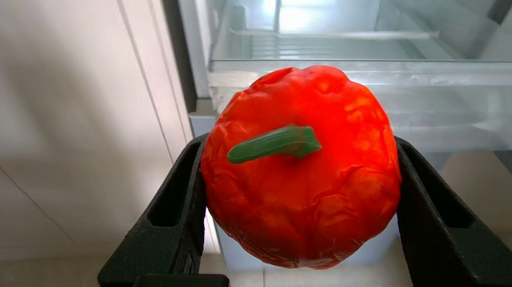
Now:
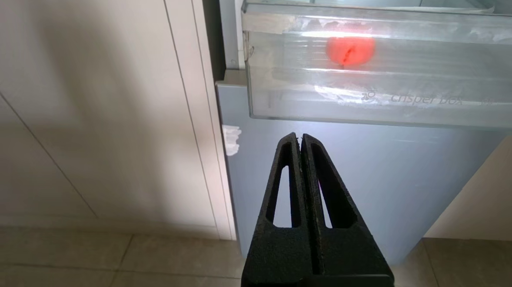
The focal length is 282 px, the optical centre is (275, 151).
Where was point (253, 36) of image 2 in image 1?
[220, 89]
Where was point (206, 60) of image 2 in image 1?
[177, 91]
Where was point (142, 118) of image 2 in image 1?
[117, 147]
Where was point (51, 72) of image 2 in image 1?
[18, 109]
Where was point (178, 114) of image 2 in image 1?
[154, 141]
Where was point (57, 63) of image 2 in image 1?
[24, 100]
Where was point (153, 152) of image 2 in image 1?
[130, 178]
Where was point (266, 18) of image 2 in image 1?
[230, 75]
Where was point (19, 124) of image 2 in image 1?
out of view
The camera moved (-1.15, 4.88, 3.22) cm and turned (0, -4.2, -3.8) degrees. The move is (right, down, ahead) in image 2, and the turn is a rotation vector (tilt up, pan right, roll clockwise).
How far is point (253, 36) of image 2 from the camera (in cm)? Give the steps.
In image 1: (220, 89)
Lens distortion: small
Without the rotation = (220, 89) rotated by (0, 4.2, 3.8) degrees = (245, 87)
Parallax in y = 87 − 36 = 51 px
Pixels from centre = 87 − 151 = -64 px
Depth = (focal length × move down − pixels from centre × move ahead) / parallax = (282 × 4.88 − (-64) × 3.22) / 51 = (1376.16 − (-206.08)) / 51 = 1582.24 / 51 = 31.0 cm
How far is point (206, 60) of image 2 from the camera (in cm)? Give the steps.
In image 1: (177, 91)
Lens distortion: small
Without the rotation = (177, 91) rotated by (0, 4.2, 3.8) degrees = (204, 87)
Parallax in y = 87 − 60 = 27 px
Pixels from centre = 87 − 151 = -64 px
Depth = (focal length × move down − pixels from centre × move ahead) / parallax = (282 × 4.88 − (-64) × 3.22) / 27 = (1376.16 − (-206.08)) / 27 = 1582.24 / 27 = 58.6 cm
